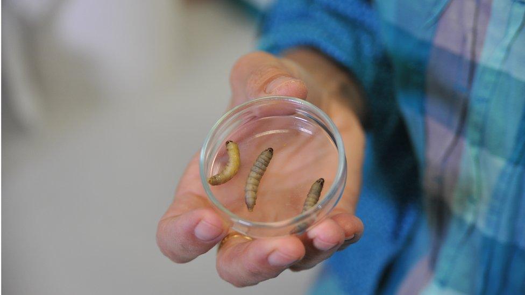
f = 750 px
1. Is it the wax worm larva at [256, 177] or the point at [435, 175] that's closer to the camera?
The wax worm larva at [256, 177].
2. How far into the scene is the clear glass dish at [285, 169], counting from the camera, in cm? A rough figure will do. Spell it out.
Thirty centimetres.
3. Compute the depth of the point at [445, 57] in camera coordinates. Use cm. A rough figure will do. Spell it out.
Thirty-four centimetres.
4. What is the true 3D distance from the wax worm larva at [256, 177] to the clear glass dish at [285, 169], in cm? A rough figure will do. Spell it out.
Two centimetres.
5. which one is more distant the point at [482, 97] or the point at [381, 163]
The point at [381, 163].
